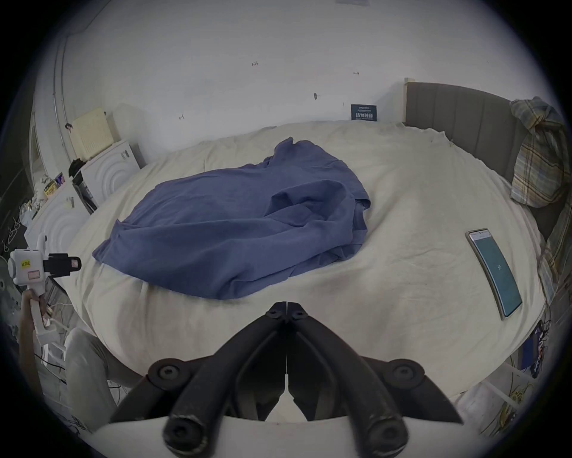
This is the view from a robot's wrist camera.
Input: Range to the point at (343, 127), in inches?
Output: 26.7 inches.
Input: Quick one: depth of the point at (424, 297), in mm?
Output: 142 millimetres.
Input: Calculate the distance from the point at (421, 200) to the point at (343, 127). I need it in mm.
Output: 610 millimetres.
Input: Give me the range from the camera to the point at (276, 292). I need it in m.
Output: 0.184 metres.
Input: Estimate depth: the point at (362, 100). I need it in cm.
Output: 79.3 centimetres.
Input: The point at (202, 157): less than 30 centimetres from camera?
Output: No.
